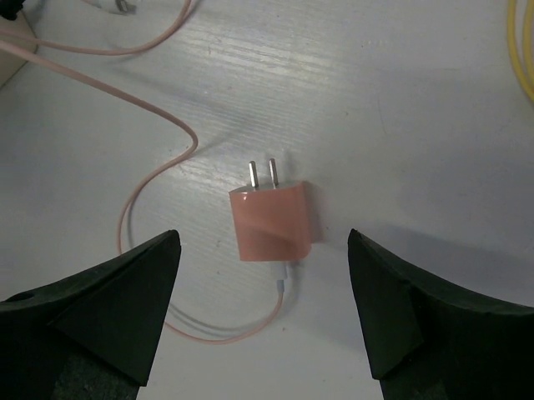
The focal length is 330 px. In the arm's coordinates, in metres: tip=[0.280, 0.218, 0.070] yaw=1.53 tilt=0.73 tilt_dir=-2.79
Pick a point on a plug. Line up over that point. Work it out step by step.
Plug: pixel (271, 221)
Spot straight below the gripper: (284, 220)
Gap right in the picture ≈ -0.007 m
Gap up in the picture ≈ -0.001 m
Picture right, in the arm's axes = (cos(yaw), sin(yaw)) = (cos(1.53), sin(1.53)) = (0.041, 0.999)
Picture up, in the arm's axes = (-sin(yaw), cos(yaw)) = (-0.999, 0.041)
Move = gap right * picture right + gap up * picture up = -0.007 * (0.041, 0.999) + (-0.001) * (-0.999, 0.041) = (0.001, -0.007) m
Goal = tip + move = (0.280, 0.218) + (0.001, -0.007) = (0.281, 0.211) m
Length of the move = sqrt(0.001^2 + (-0.007)^2) = 0.007 m
Already lined up (within 0.02 m)? 0.007 < 0.02, so yes
